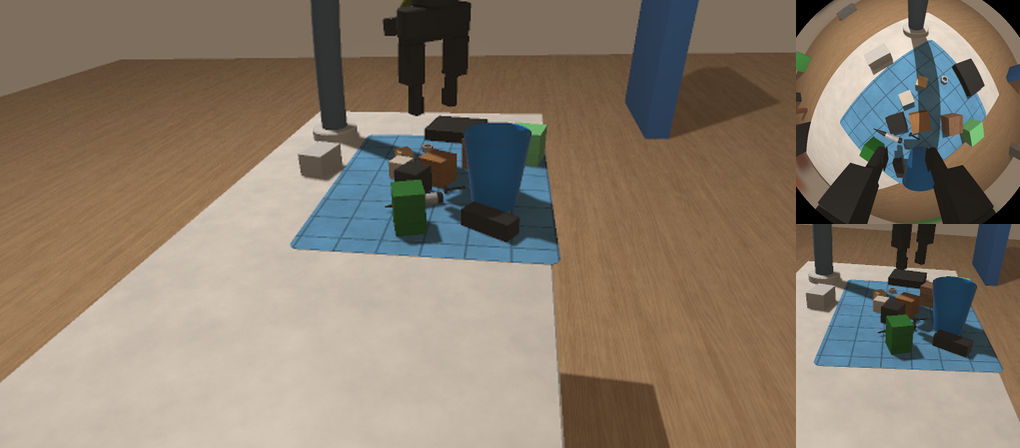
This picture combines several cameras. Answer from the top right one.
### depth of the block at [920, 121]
Approx. 7.1 inches

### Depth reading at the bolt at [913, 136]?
Approx. 8.7 inches

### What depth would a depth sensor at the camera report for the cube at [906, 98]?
Approx. 7.4 inches

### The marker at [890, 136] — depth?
Approx. 8.4 inches

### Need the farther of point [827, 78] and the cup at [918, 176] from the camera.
Point [827, 78]

